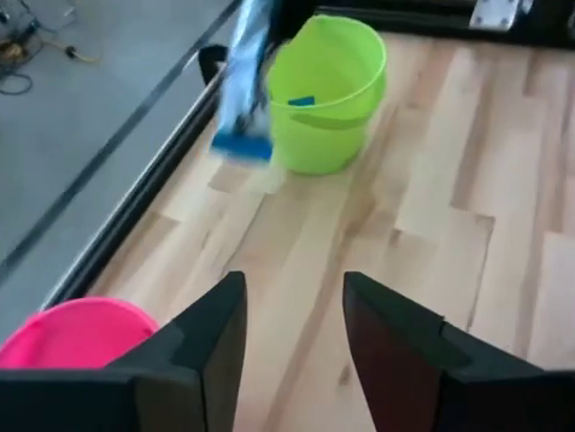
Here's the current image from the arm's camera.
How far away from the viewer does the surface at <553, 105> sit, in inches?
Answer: 18.5 in or so.
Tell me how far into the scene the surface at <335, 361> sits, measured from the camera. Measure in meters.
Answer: Somewhere near 0.338 m.
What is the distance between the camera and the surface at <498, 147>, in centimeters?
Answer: Maybe 44.6 cm.
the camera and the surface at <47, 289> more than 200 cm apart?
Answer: No
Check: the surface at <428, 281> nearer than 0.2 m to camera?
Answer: No
